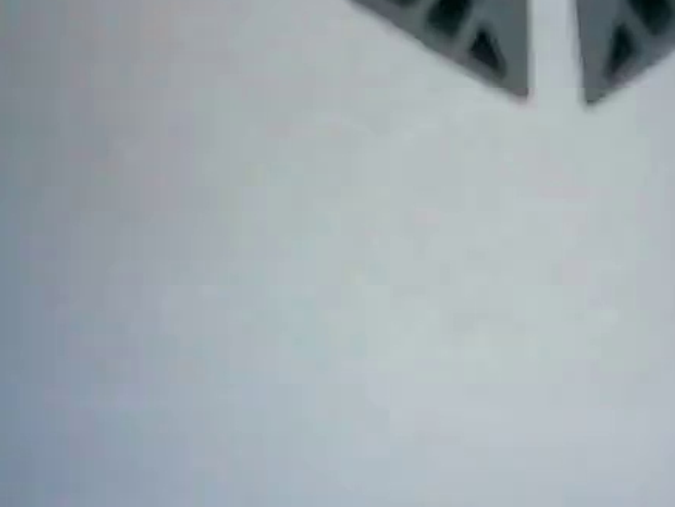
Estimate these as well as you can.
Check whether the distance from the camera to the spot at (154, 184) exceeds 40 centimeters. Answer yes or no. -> No.
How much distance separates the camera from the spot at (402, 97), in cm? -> Around 18.5 centimeters.
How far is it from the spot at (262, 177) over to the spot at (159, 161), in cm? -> Around 3.1 centimeters.
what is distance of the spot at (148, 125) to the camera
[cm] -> Around 19.8 centimeters.
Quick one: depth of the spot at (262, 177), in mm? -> Around 202 millimeters.
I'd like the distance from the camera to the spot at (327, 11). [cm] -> Around 17.5 centimeters.
